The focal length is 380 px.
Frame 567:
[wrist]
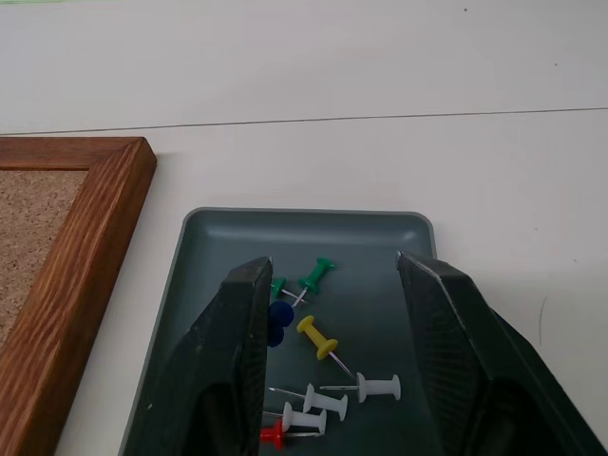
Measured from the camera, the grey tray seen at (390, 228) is 145 mm away.
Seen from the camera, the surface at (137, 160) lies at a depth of 162 mm.
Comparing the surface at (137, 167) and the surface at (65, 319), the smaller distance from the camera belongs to the surface at (65, 319).
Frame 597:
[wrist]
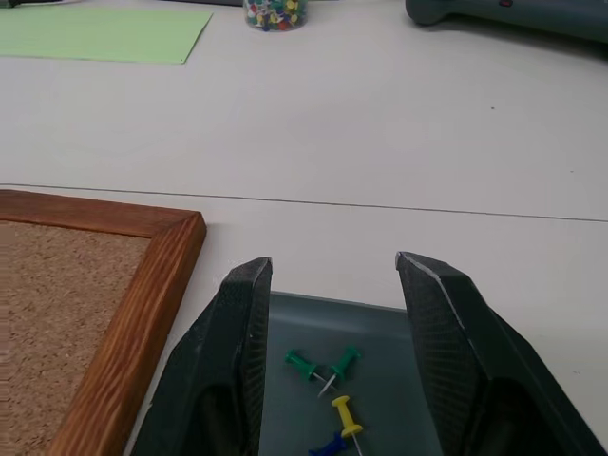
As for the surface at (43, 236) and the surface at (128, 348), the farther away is the surface at (43, 236).
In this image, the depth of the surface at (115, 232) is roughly 181 mm.
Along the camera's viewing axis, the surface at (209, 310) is 72 mm out.
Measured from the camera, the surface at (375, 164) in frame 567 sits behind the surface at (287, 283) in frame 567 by 35 mm.
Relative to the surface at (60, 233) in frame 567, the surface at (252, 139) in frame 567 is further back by 49 mm.
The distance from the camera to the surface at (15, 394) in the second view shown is 136 mm.
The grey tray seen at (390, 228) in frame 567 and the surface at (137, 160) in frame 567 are 111 mm apart.
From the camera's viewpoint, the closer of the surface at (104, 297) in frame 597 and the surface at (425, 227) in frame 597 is the surface at (104, 297) in frame 597.
